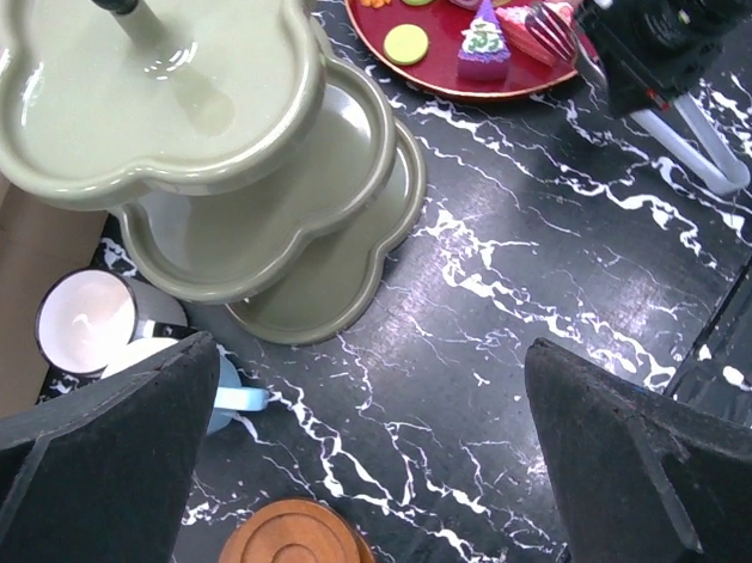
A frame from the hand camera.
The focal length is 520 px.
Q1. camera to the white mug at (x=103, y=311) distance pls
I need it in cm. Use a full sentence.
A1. From the viewpoint of this photo, the white mug at (x=103, y=311) is 41.0 centimeters away.

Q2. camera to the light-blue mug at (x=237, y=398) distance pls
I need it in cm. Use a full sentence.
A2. From the viewpoint of this photo, the light-blue mug at (x=237, y=398) is 37.9 centimeters away.

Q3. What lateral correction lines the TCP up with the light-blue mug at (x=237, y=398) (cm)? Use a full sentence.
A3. Measured sideways from the fingers, the position of the light-blue mug at (x=237, y=398) is 10.1 centimeters to the left.

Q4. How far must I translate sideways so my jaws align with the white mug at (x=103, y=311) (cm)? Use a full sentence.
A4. The lateral shift required before the jaws line up with the white mug at (x=103, y=311) is 21.7 centimeters to the left.

